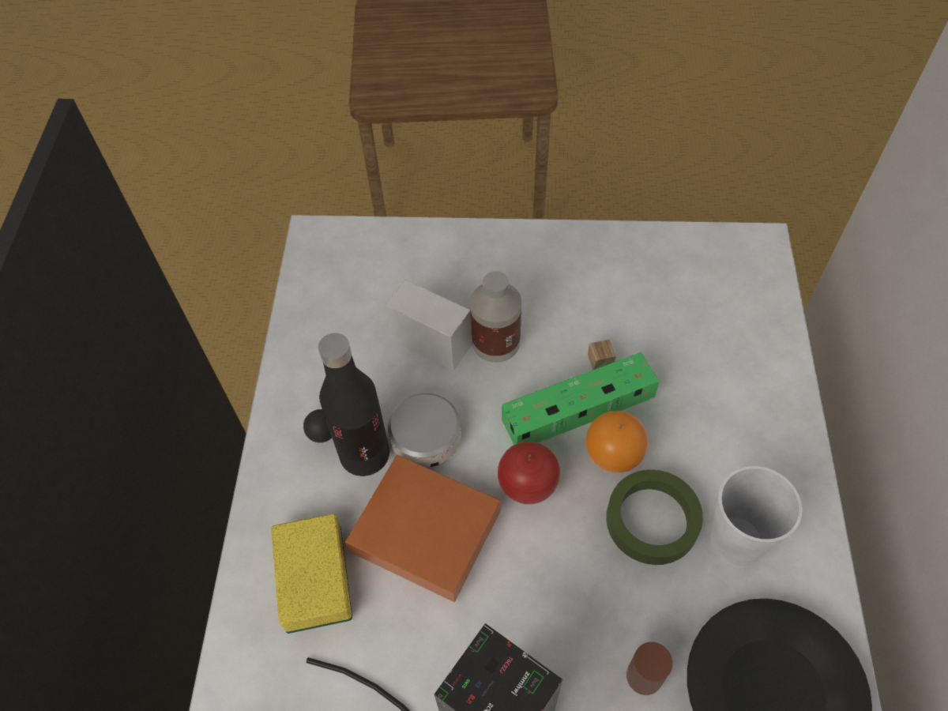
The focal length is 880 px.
How far is the bottle located at (351, 409) to the cylinder located at (648, 668)?

Approx. 0.387 metres.

How far is the block located at (600, 354) to the point at (851, 492)?

Approx. 0.419 metres.

How far is the point at (823, 310) to the box located at (580, 400)?

Approx. 0.507 metres.

How far is the point at (39, 369) to the point at (882, 649)?

Approx. 1.073 metres.

How far is the point at (857, 675) to the point at (583, 70)?

Approx. 2.045 metres.

Say whether the point at (857, 675) is located less than 0.5 metres from the camera that shot this.

No.

distance from camera to the cylinder located at (648, 668)?

Approx. 0.845 metres.

Where along the depth axis is the box located at (580, 400), counting from the camera?

Approx. 1.032 metres.

